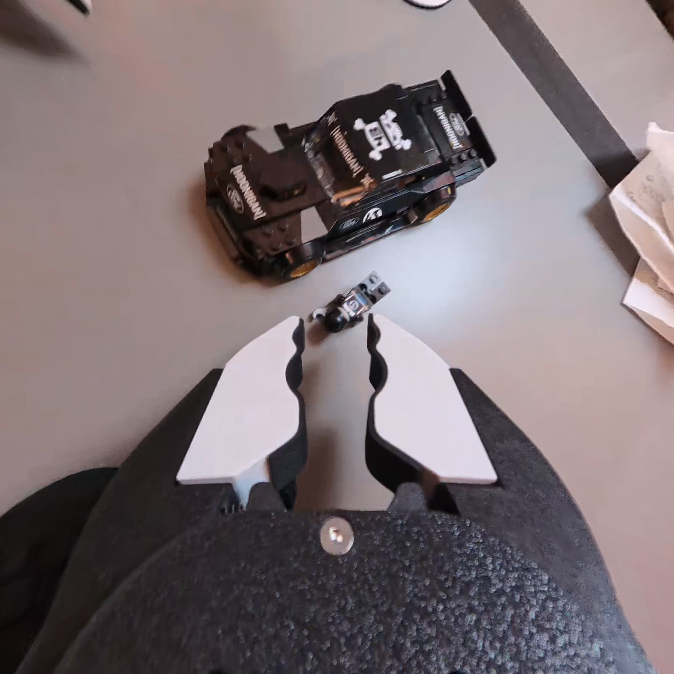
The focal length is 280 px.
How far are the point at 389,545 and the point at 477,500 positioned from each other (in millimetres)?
23

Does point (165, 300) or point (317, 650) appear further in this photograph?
point (165, 300)

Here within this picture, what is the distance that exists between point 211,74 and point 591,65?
32.3 centimetres

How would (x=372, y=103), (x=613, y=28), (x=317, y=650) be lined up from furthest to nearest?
(x=613, y=28) → (x=372, y=103) → (x=317, y=650)

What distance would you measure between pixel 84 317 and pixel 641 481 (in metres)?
0.38

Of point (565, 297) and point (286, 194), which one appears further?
point (565, 297)

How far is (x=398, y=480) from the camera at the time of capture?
71 mm

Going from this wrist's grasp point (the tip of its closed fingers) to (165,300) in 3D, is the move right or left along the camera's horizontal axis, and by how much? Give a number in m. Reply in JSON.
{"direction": "left", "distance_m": 0.093}

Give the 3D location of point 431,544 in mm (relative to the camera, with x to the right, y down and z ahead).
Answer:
(16, 35, 48)

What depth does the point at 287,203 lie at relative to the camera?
14.4 cm

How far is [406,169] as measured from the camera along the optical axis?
148 mm

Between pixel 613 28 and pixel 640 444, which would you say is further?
pixel 613 28

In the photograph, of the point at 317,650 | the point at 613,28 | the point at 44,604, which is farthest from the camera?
the point at 613,28

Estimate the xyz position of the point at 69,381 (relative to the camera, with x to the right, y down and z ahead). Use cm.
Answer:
(-13.2, 2.2, 14.0)

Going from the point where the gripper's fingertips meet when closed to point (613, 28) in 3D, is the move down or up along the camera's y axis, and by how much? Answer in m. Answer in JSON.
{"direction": "up", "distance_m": 0.279}

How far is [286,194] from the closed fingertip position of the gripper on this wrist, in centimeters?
6.9

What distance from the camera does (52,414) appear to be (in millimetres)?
136

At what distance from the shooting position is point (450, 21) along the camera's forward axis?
222 mm

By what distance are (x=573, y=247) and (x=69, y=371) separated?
0.34 m

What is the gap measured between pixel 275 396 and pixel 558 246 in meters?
0.25

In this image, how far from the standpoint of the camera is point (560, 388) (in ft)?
0.67

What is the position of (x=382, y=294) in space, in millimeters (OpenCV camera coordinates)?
(27, -26, 169)

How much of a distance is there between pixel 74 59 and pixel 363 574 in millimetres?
271

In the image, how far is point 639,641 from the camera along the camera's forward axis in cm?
19.5

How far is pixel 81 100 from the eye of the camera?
0.16m

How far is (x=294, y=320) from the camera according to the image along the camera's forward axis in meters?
0.12

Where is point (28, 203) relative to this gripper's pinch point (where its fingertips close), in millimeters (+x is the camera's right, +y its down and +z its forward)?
(-159, -61, 1)
